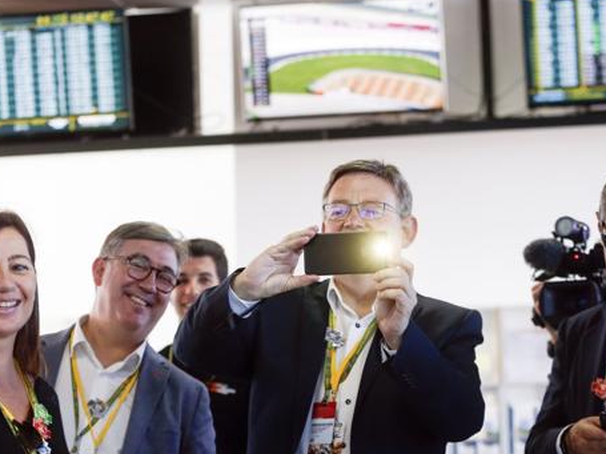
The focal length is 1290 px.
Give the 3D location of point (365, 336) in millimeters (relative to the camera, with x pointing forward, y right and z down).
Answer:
(2974, 144, 251)

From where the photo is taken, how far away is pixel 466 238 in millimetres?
6872

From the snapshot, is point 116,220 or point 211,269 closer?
point 211,269

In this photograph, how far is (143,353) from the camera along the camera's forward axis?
3.63 m

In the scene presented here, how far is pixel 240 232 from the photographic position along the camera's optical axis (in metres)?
7.04

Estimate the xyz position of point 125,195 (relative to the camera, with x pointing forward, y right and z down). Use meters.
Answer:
(7.17, -0.98, -0.18)

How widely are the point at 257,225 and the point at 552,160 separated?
1.61 m

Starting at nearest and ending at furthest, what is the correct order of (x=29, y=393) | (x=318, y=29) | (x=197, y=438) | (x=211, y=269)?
(x=29, y=393), (x=197, y=438), (x=211, y=269), (x=318, y=29)

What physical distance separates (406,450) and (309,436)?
0.22 metres

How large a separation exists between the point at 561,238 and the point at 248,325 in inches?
42.3

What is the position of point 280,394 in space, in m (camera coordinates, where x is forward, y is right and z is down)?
(2.95, -0.05, 0.38)

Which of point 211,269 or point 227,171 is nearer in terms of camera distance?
point 211,269

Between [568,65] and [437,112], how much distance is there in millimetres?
698

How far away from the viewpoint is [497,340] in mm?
6584

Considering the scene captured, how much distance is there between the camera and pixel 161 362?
364cm

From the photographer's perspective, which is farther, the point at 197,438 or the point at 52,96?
the point at 52,96

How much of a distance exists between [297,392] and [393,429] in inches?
9.2

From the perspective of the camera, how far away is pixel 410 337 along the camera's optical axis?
9.11 feet

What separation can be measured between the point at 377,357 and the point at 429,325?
165mm

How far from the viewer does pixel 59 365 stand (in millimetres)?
3614

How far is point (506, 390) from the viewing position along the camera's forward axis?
6.53m

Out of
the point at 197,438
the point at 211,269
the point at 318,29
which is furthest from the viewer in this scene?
the point at 318,29

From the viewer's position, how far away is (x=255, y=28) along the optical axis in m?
6.69
